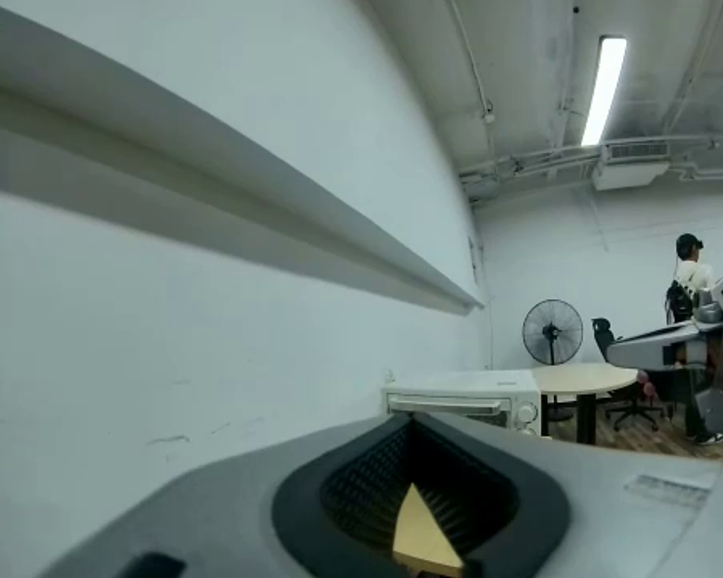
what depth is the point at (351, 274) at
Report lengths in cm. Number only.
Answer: 87.9
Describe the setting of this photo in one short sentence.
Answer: It is an indoor room with white walls, exposed pipes on the ceiling and a wood-look floor.
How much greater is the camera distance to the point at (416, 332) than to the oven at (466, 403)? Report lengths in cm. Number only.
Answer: 76.3
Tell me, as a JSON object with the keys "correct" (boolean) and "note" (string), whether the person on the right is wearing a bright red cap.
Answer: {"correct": false, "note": "The person's cap is black, not bright red."}
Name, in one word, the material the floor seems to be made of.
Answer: Wood
